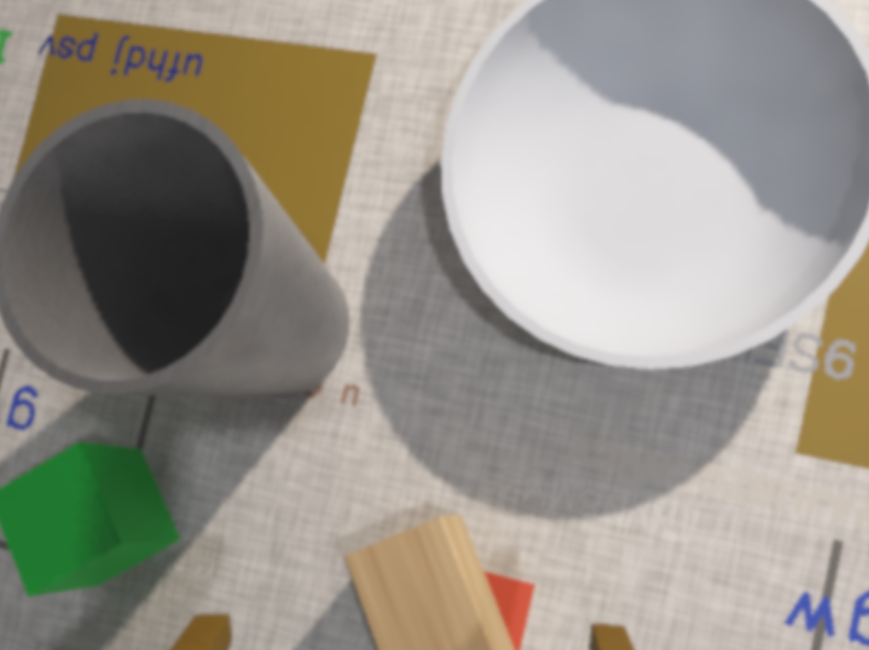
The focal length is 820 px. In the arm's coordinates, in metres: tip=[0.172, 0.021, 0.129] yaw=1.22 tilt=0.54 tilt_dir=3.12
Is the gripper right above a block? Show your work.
Block: pixel (430, 609)
Going straight down, the gripper lands at: (467, 598)
Gap right in the image ≈ -0.009 m
Gap up in the image ≈ -0.003 m
Image right, in the arm's axes = (cos(yaw), sin(yaw)) = (cos(1.22), sin(1.22)) = (0.344, 0.939)
Image up, in the arm's axes = (-sin(yaw), cos(yaw)) = (-0.939, 0.344)
Move = gap right × image right + gap up × image up = -0.009 × (0.344, 0.939) + (-0.003) × (-0.939, 0.344) = (0.000, -0.009) m
Target = tip + move = (0.172, 0.021) + (0.000, -0.009) = (0.172, 0.012) m
Length of the move = √(0.000² + (-0.009)²) = 0.009 m
Lined up (within 0.02 m)? 0.009 < 0.02, so yes
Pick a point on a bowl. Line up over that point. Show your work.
Bowl: pixel (666, 155)
Going straight down, the gripper lands at: (467, 598)
Gap right in the image ≈ 0.052 m
Gap up in the image ≈ 0.128 m
Image right, in the arm's axes = (cos(yaw), sin(yaw)) = (cos(1.22), sin(1.22)) = (0.344, 0.939)
Image up, in the arm's axes = (-sin(yaw), cos(yaw)) = (-0.939, 0.344)
Move = gap right × image right + gap up × image up = 0.052 × (0.344, 0.939) + 0.128 × (-0.939, 0.344) = (-0.102, 0.093) m
Target = tip + move = (0.172, 0.021) + (-0.102, 0.093) = (0.070, 0.114) m
Length of the move = √((-0.102)² + 0.093²) = 0.138 m
Lined up to begin with (within 0.02 m)? 0.138 ≥ 0.02, so no
